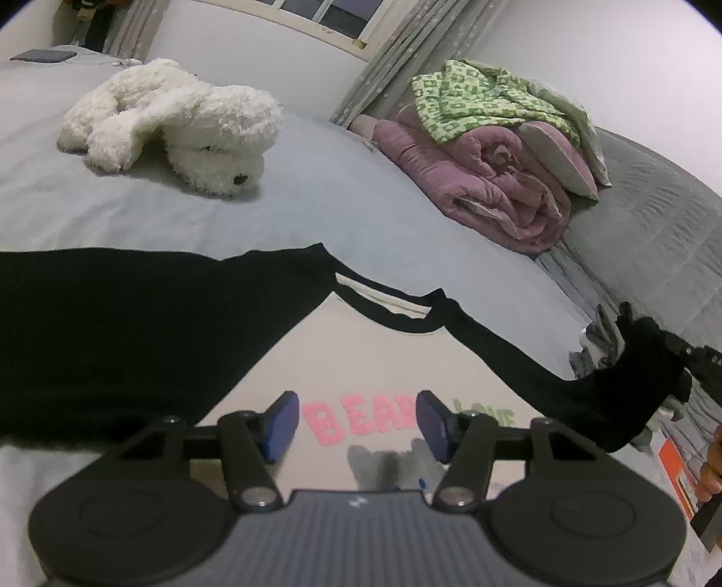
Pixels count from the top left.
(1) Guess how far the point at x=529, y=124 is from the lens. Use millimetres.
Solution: around 722 mm
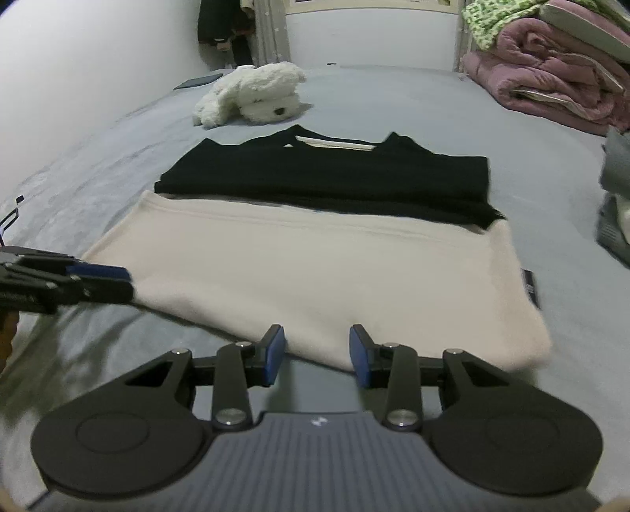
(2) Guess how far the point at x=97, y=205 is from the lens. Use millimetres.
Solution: around 351 mm
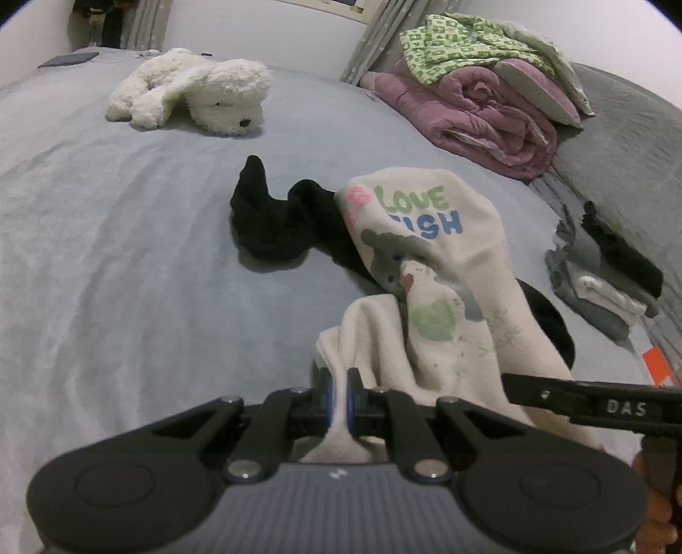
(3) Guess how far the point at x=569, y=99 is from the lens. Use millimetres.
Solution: around 728 mm
